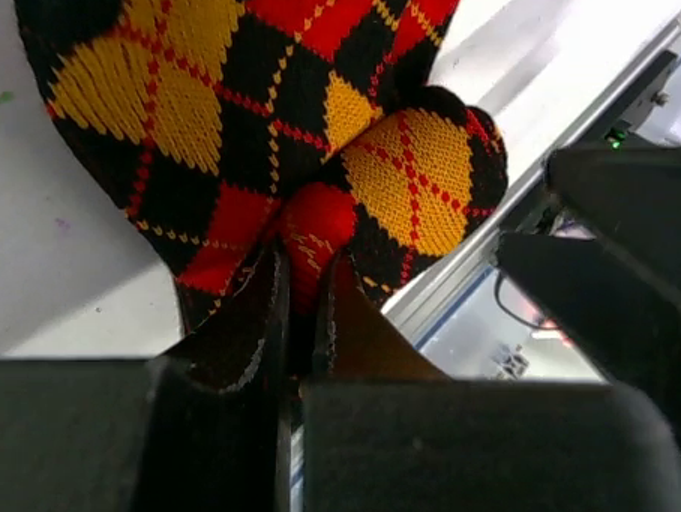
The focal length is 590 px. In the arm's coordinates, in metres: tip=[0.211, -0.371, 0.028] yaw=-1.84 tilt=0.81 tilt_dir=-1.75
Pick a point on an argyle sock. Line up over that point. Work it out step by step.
Argyle sock: at (228, 9)
Spot straight below the gripper: (262, 212)
Error right in the image ≈ -0.010 m
Error up in the image ≈ 0.070 m
Image right, in the arm's axes = (cos(yaw), sin(yaw)) = (cos(-1.84), sin(-1.84)) = (-0.266, -0.964)
Image up, in the arm's axes = (-sin(yaw), cos(yaw)) = (0.964, -0.266)
Move = error right × image right + error up × image up = -0.010 × (-0.266, -0.964) + 0.070 × (0.964, -0.266) = (0.070, -0.009) m
New position = tip + move = (0.211, -0.371) + (0.070, -0.009) = (0.281, -0.380) m
Distance to move = √(0.070² + (-0.009)²) = 0.071 m
Already lined up (within 0.02 m)? 0.071 ≥ 0.02, so no
